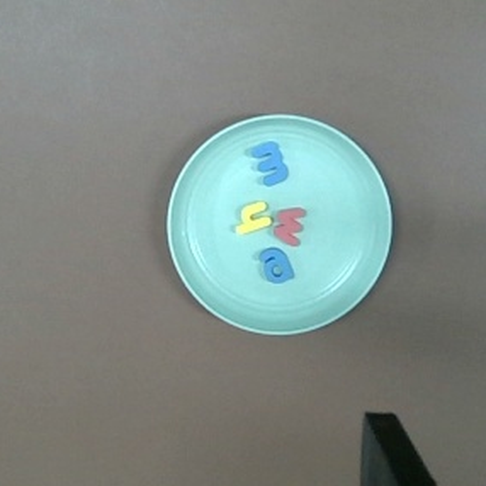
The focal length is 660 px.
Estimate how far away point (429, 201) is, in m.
0.605
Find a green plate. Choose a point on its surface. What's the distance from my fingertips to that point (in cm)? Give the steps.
Where the fingertips would meet: at (169, 444), depth ≈ 16.4 cm
Green plate: at (279, 277), depth ≈ 61.3 cm
Forward = object depth − fingertip depth = 61.3 − 16.4 = 44.9 cm
Right of the fingertips ≈ 7.4 cm
Down from the fingertips ≈ 1.4 cm
Straight-line distance = √(forward² + right² + down²) = √(44.9² + 7.4² + 1.4²) = 45.5 cm
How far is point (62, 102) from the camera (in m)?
0.611
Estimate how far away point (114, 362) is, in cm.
63.9
